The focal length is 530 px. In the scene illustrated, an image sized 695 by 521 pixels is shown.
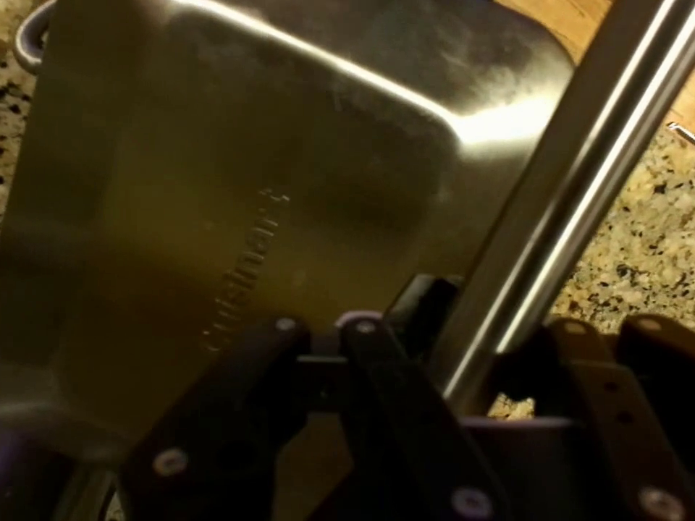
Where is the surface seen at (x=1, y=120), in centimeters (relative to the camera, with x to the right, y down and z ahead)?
(-25.6, -10.4, 39.0)

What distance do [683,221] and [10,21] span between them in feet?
1.91

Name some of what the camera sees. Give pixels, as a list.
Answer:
- shiny handle [561,188]

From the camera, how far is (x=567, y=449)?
0.09 metres

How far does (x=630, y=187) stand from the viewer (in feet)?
1.57

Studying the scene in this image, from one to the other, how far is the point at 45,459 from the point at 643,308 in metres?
0.54

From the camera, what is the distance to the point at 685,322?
1.786 feet

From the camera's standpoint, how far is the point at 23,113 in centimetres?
39.0

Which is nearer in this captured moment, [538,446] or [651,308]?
[538,446]

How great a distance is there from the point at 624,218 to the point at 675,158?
6.6 centimetres

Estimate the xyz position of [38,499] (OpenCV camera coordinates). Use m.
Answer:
(-0.199, 0.154, 0.339)

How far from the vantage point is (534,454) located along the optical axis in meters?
0.09

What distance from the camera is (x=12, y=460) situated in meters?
0.35

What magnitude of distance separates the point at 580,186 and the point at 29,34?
0.35 m

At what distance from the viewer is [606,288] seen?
20.30 inches

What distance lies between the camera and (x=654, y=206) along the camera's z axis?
49.2 centimetres
